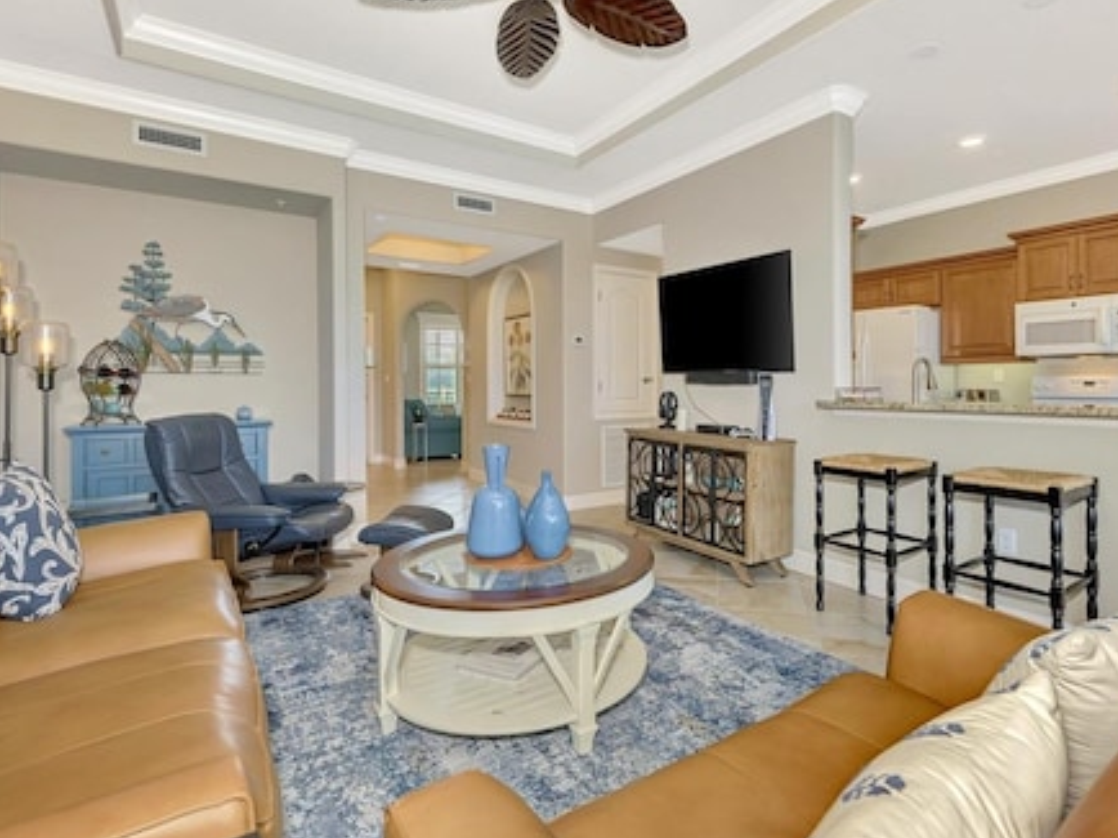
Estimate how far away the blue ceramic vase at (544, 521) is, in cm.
225.2
